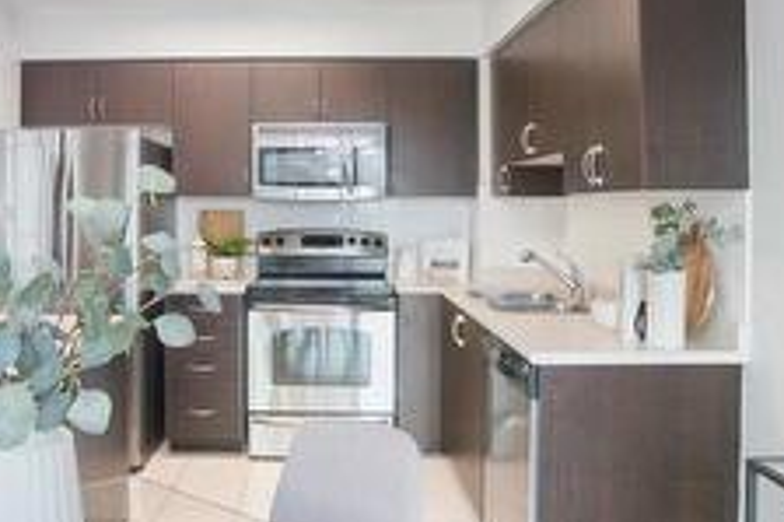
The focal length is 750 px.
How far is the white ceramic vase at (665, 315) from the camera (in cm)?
228.7
